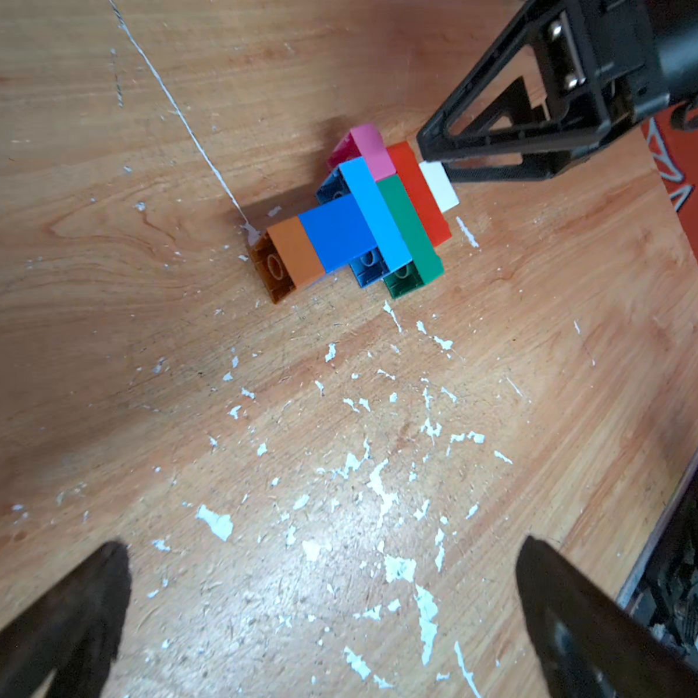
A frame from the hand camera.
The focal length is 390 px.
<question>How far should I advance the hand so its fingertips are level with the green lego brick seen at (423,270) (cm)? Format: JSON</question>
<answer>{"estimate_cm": 15.8}</answer>
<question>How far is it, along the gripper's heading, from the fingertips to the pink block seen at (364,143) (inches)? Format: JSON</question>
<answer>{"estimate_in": 7.3}</answer>
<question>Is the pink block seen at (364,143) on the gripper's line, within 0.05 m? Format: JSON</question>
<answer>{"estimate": false}</answer>
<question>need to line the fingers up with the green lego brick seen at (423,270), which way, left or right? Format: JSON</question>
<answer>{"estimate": "right"}</answer>
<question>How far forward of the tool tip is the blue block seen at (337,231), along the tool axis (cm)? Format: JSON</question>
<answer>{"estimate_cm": 14.5}</answer>
